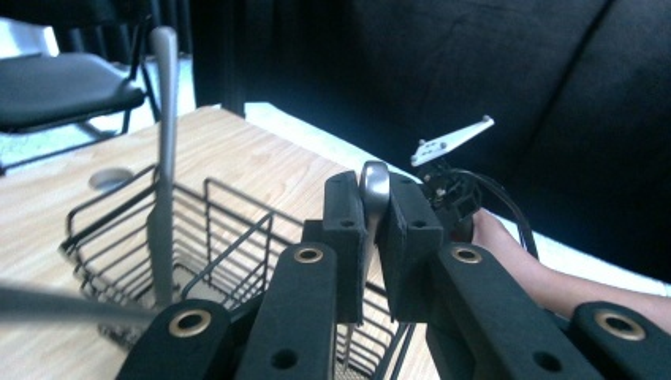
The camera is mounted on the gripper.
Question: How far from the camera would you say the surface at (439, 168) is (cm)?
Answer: roughly 36.3 cm

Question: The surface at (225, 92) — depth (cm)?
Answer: roughly 147.5 cm

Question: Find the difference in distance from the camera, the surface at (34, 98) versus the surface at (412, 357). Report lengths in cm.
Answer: roughly 53.4 cm

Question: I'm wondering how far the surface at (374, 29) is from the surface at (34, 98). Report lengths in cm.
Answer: roughly 102.9 cm

